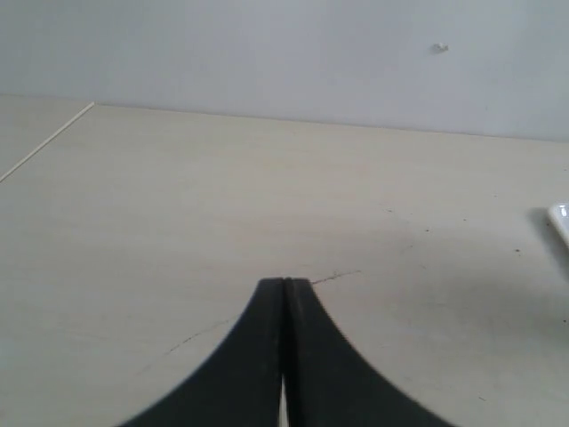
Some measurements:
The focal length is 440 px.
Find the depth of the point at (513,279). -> 40.2 centimetres, roughly.
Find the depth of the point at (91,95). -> 69.3 centimetres, roughly.
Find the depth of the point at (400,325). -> 35.1 centimetres, roughly.
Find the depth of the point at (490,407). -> 29.4 centimetres, roughly.
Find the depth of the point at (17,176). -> 51.3 centimetres, roughly.
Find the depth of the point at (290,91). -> 66.0 centimetres, roughly.
